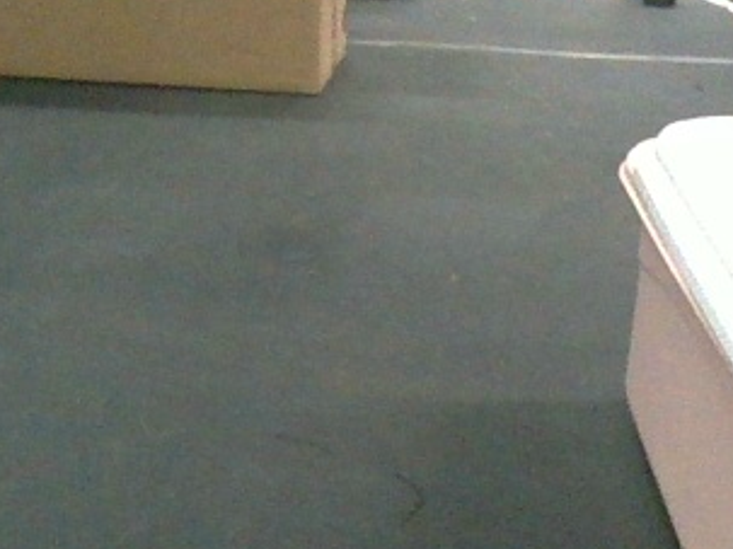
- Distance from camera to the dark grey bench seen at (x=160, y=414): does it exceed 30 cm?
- yes
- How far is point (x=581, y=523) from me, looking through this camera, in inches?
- roughly 18.0 in
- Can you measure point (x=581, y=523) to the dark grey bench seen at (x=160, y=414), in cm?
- roughly 23.6 cm
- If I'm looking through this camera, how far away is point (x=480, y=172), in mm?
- roughly 979 mm
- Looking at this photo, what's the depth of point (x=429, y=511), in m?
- roughly 0.462 m
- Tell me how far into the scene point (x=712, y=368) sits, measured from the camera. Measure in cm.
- roughly 37.3 cm
